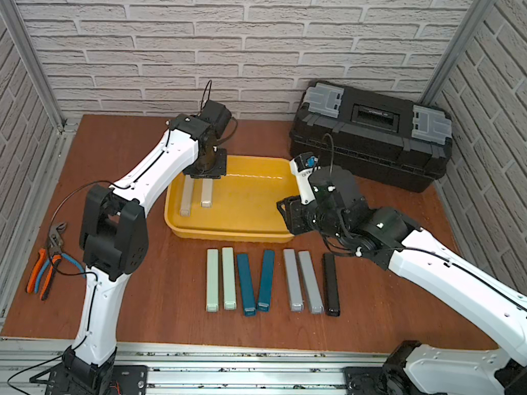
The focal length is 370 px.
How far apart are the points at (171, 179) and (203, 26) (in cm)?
54.7
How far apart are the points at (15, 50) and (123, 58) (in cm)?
28.4
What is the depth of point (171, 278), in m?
0.901
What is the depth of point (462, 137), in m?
1.028
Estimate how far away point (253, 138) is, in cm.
119.1
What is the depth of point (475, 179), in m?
0.973
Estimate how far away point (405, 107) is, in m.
1.027
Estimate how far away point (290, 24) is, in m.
1.004
